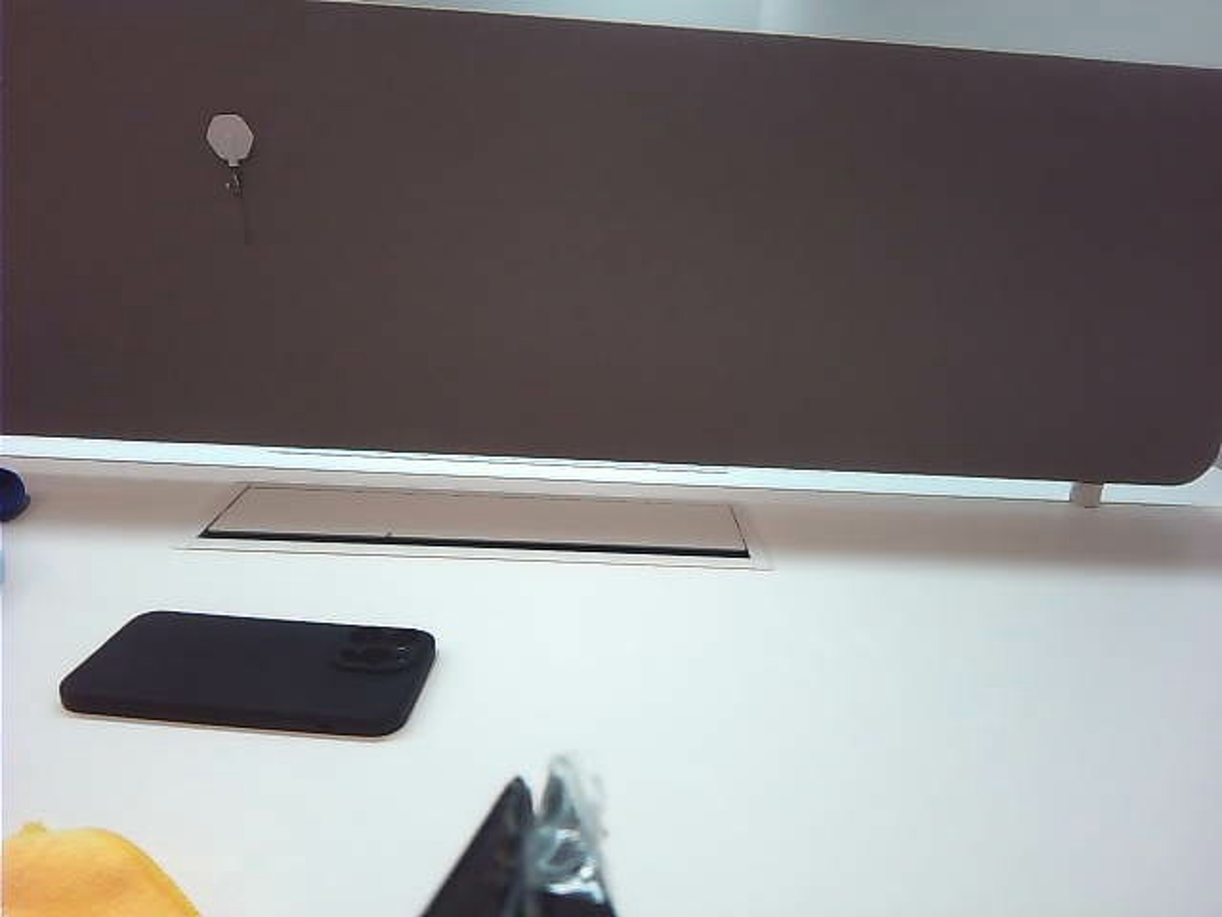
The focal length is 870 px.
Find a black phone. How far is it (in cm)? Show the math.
Pixel: (180, 667)
Endpoints: (86, 660), (422, 685)
Size in pixels = √((422 - 86)² + (685 - 660)²) = 337 px
True size ≈ 16.5 cm
Depth = focal length · true size / size in pixels = 870 · 16.5 / 337 = 42.6 cm
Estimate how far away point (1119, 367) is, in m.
0.70
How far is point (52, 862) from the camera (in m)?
0.29
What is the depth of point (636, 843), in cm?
34.8
